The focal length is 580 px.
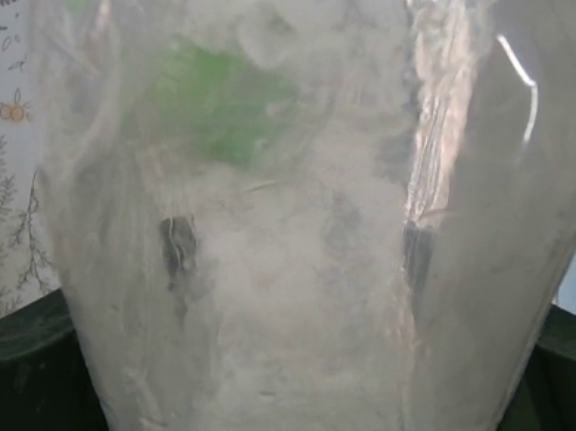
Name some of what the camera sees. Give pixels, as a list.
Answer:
- clear bottle [313, 193]

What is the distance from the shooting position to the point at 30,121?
377 millimetres

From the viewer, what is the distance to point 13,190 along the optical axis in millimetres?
379

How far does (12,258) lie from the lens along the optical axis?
1.247 feet

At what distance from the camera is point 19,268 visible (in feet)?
1.25
